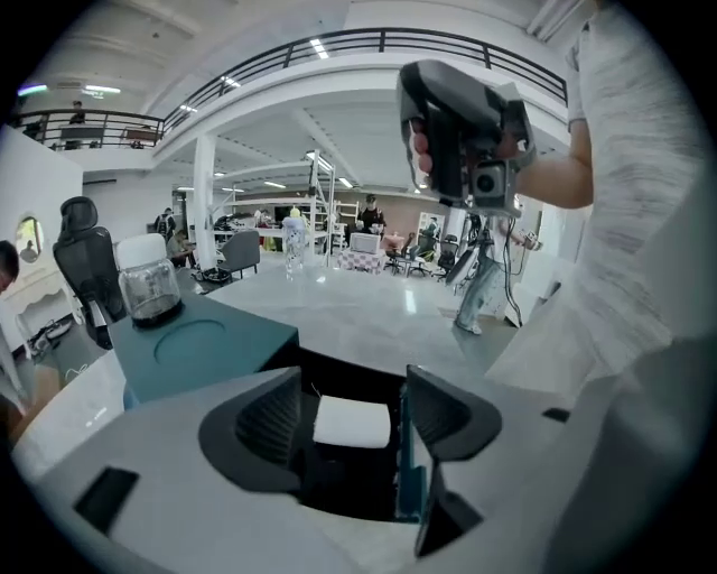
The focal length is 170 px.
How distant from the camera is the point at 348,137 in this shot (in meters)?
2.662

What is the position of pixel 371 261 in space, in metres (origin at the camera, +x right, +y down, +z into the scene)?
(0.189, -0.351, 2.441)

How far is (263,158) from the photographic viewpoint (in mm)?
3418

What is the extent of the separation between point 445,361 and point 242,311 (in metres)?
0.336

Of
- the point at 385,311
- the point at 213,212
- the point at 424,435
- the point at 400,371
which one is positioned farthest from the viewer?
the point at 213,212

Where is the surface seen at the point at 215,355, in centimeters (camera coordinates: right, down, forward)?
(-13.1, 6.5, 12.1)

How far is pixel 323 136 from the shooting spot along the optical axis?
2.522 meters

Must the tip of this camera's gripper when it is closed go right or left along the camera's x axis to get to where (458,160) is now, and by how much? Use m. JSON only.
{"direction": "right", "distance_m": 0.087}

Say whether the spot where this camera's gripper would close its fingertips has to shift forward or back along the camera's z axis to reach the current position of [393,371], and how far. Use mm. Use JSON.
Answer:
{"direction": "forward", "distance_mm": 141}

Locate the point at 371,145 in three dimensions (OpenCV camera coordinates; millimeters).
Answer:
(268, -2924, 2906)

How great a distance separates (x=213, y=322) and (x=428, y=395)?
8.91 inches

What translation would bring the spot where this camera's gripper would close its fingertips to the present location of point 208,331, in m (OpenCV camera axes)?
(-0.174, -0.003, 0.038)

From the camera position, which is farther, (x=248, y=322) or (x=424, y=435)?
(x=248, y=322)

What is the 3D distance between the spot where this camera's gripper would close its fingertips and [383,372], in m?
0.071

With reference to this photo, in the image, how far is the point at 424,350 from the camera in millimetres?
302

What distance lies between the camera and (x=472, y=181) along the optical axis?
0.132m

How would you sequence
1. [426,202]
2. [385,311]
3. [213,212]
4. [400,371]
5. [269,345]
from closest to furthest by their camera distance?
[269,345], [400,371], [385,311], [213,212], [426,202]

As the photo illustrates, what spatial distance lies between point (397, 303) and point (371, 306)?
3.39 inches

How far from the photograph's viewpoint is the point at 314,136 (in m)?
2.352

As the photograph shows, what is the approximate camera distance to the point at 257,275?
0.590 m

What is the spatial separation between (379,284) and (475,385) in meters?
0.456

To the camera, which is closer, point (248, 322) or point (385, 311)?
point (248, 322)

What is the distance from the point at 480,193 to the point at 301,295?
1.527 ft

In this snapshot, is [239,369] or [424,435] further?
[239,369]

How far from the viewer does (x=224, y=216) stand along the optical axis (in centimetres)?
215.5

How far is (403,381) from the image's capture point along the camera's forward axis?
161 mm

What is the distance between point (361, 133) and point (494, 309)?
3.808 m
